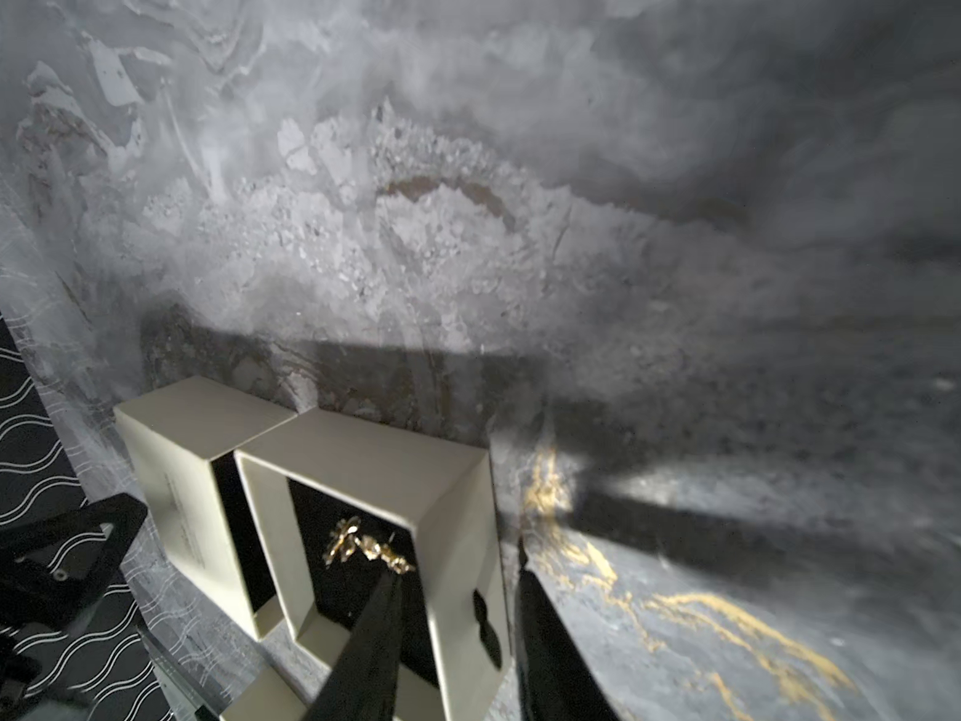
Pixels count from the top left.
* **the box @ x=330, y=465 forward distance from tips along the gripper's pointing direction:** 1.0 in
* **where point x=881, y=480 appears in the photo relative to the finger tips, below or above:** above
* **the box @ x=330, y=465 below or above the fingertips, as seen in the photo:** above
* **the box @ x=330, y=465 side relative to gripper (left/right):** left
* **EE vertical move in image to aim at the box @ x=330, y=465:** up
